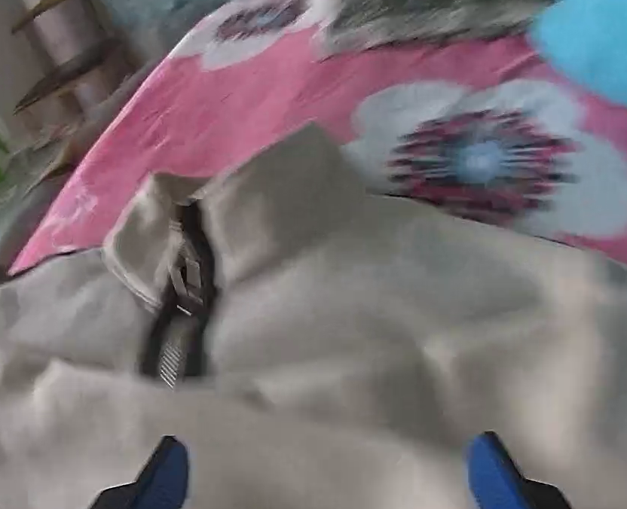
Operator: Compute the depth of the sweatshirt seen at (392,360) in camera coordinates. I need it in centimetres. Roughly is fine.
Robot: approximately 18cm
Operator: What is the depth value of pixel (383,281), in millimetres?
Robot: approximately 211mm
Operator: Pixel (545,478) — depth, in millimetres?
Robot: approximately 134mm
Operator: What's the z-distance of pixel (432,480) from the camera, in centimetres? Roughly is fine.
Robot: approximately 15cm
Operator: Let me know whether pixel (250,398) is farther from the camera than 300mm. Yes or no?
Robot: no
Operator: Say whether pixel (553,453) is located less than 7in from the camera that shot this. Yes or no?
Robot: yes
